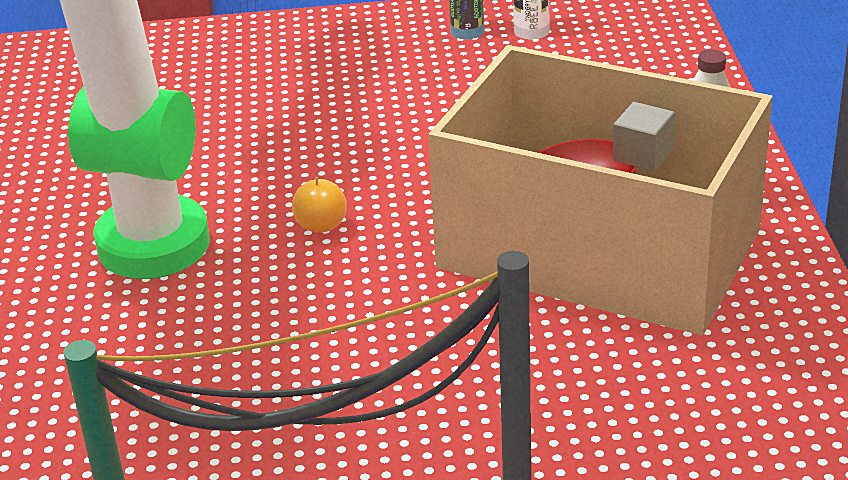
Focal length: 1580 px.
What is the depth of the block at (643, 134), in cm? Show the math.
Real size ~ 6.4 cm
Edge pixels: (636, 165), (650, 106)
Apparent size = sqrt((650 - 636)**2 + (165 - 106)**2) = 61 px
Depth = focal length * real size / apparent size = 1580 * 6.4 / 61 = 165.8 cm
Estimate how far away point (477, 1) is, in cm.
208.9
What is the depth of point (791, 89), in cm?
342.3
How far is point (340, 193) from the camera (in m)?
1.75
